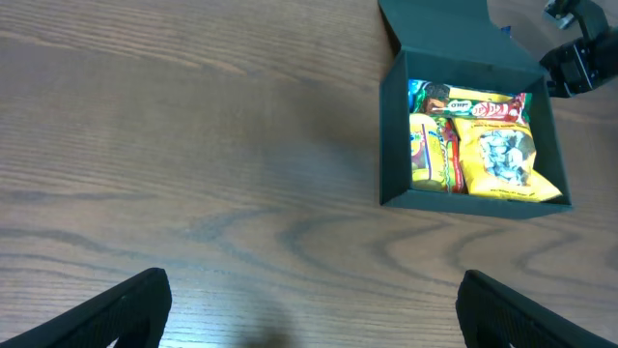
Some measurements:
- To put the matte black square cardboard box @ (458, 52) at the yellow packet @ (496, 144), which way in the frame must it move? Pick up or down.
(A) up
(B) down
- B
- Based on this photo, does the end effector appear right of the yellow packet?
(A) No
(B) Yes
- A
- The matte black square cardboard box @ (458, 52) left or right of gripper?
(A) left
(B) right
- B
